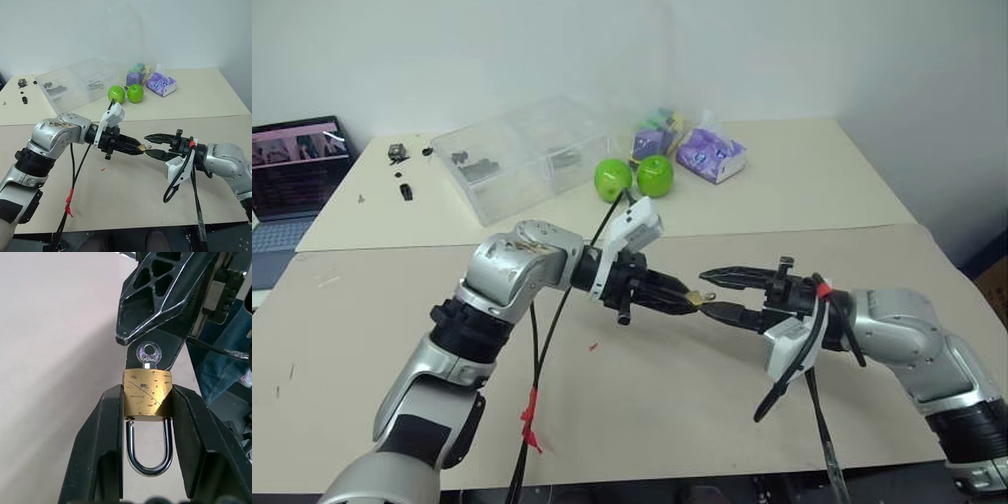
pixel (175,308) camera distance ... 8.4 centimetres
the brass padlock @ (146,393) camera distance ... 9.1 centimetres
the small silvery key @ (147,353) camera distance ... 10.2 centimetres
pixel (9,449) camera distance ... 16.7 centimetres
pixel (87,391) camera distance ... 22.5 centimetres
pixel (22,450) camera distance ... 16.9 centimetres
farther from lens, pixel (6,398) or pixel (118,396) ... Pixel (6,398)
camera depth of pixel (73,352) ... 25.5 centimetres
